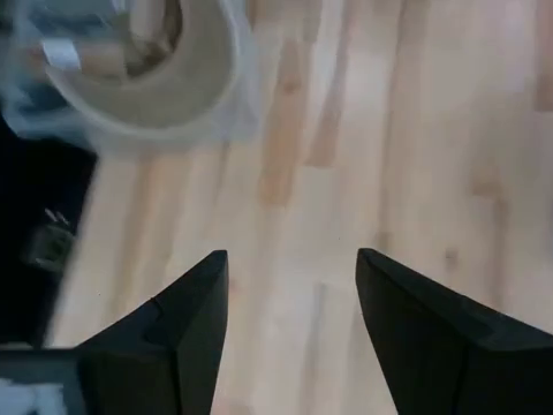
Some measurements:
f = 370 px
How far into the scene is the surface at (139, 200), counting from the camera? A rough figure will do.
0.48 m.

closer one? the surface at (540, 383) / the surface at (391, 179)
The surface at (540, 383).

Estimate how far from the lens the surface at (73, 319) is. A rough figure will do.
0.45 m.

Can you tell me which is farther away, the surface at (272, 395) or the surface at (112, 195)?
The surface at (112, 195).

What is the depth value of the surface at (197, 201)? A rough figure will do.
0.46 m.

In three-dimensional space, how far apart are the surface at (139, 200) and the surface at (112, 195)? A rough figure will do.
0.04 m.

